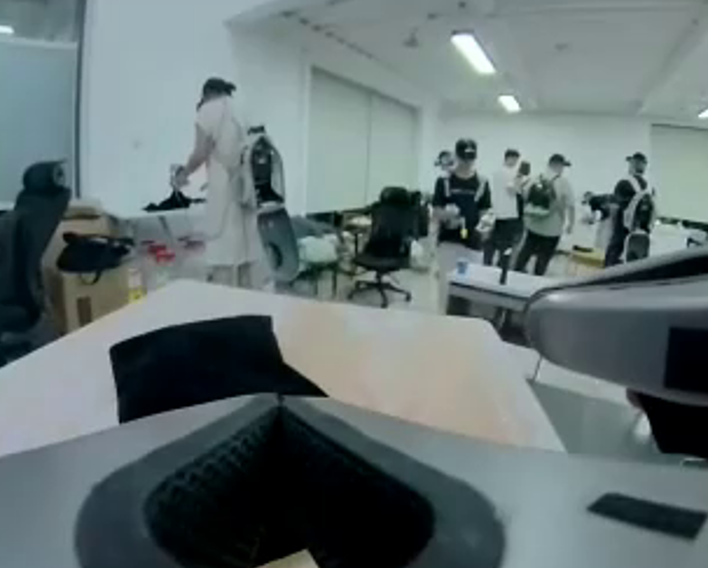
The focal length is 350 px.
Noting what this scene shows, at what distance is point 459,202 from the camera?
285.4 cm

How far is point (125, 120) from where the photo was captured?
1.976 m

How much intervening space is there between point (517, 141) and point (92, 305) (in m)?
6.246

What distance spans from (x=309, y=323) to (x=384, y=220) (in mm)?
3191

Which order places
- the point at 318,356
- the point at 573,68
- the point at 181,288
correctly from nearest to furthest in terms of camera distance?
the point at 318,356
the point at 181,288
the point at 573,68

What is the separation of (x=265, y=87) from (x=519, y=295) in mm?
2833

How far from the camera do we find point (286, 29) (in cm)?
298.4

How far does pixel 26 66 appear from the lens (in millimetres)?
1451

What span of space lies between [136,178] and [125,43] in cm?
102.5

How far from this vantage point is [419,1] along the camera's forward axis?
8.461 feet

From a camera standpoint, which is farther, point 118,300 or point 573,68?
point 573,68

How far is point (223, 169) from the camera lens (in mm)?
1705

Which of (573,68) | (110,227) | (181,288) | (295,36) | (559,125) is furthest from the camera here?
(559,125)

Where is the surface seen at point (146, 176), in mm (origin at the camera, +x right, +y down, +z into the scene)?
(-1533, -778, 2233)

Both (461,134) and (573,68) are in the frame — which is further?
(461,134)

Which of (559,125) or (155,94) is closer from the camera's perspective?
(155,94)

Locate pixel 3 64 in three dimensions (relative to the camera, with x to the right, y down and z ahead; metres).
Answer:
(-2.271, -1.400, 1.311)

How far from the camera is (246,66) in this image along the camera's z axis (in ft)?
8.949

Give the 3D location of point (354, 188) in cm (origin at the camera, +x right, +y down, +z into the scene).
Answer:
(2.5, -135.5, 493.0)

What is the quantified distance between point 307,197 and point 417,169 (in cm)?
288.5

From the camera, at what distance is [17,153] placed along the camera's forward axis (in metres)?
1.606

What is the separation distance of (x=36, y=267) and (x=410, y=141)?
5953 mm

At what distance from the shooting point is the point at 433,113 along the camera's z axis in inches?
227.82
